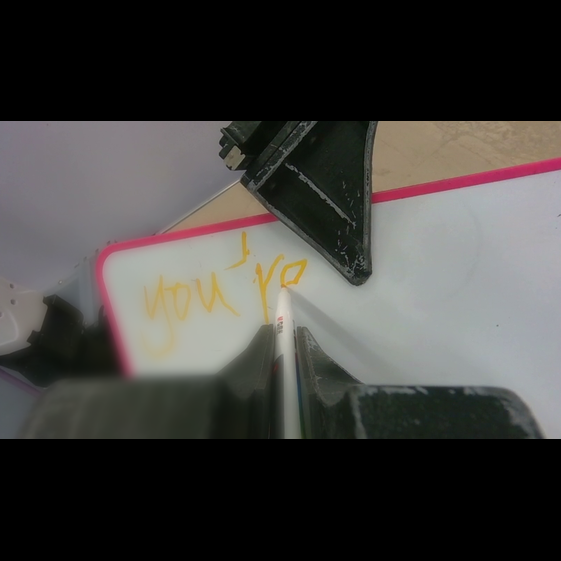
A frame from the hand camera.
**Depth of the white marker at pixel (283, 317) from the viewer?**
The depth is 0.143 metres.

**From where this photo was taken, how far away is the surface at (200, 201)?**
Around 0.665 metres.

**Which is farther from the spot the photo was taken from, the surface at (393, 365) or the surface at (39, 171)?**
The surface at (39, 171), I'd say.

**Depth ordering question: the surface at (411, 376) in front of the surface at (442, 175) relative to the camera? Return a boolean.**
True

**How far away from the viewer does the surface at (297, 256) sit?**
That's 0.182 metres.

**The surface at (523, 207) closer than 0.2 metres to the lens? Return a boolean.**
True

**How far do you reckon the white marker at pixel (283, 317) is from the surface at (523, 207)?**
I'd say 0.129 metres.

